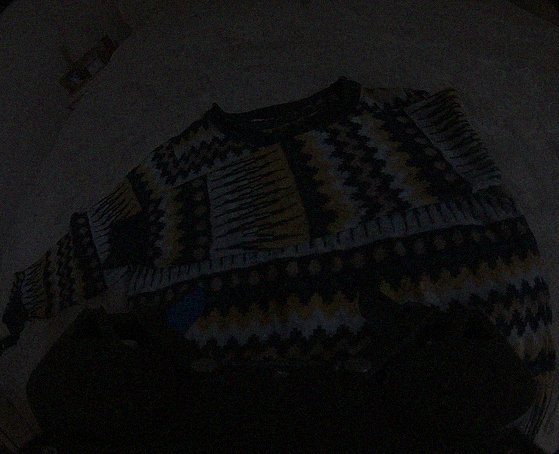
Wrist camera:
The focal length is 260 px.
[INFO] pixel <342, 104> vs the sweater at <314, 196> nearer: The sweater at <314, 196>.
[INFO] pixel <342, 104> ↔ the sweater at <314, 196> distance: 12.7 centimeters.
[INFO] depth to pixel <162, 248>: 24.6 centimeters.
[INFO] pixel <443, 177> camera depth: 20.2 centimeters.
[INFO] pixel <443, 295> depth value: 16.0 centimeters.
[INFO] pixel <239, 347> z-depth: 18.7 centimeters.
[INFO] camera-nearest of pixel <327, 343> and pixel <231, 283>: Pixel <327, 343>.
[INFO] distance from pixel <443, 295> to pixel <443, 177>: 10.9 centimeters.
